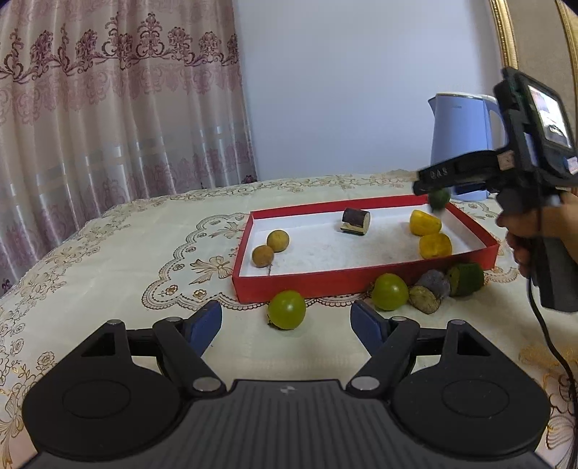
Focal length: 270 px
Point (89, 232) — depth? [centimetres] 55cm or so.
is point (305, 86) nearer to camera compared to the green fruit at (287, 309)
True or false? False
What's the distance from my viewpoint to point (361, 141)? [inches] The camera is 48in from point (361, 141).
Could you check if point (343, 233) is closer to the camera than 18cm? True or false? False
